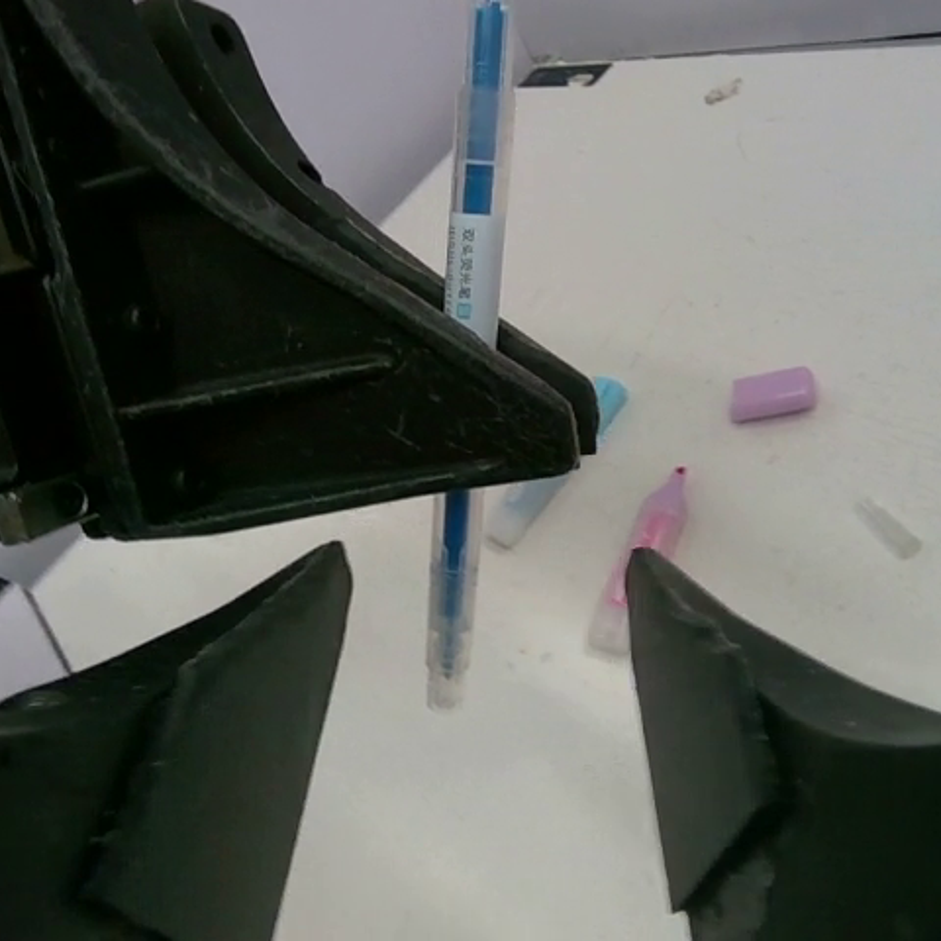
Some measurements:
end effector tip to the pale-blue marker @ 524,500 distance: 289mm
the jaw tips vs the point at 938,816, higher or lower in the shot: higher
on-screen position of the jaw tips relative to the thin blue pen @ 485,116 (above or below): below
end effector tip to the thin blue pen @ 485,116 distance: 81mm
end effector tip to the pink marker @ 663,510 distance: 249mm
